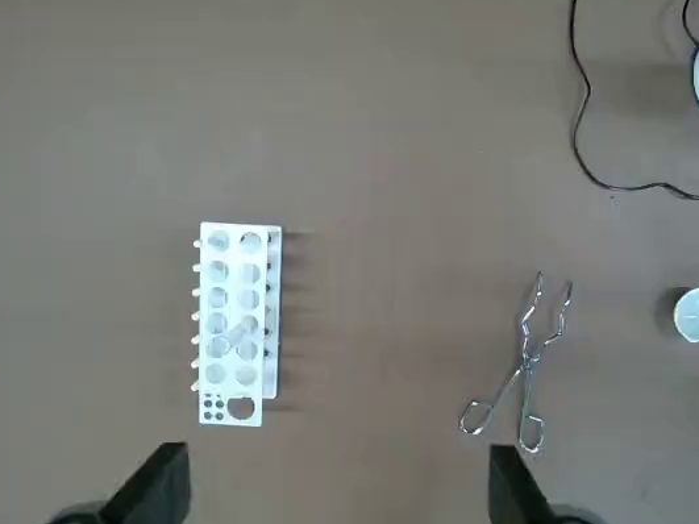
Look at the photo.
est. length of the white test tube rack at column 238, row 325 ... 219 millimeters
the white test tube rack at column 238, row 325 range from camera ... 551 millimeters
